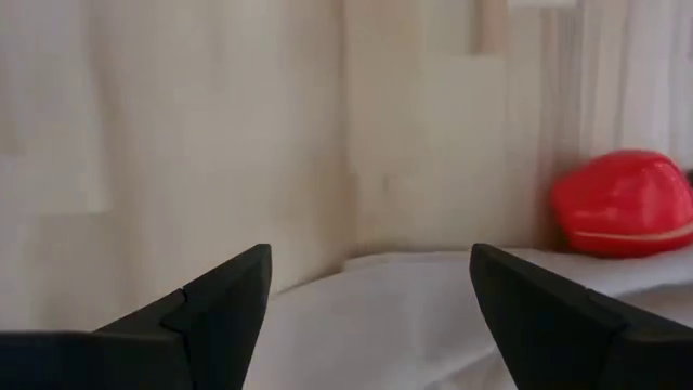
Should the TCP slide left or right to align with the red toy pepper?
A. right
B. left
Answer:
A.
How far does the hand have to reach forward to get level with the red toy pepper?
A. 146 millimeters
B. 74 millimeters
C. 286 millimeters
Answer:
B.
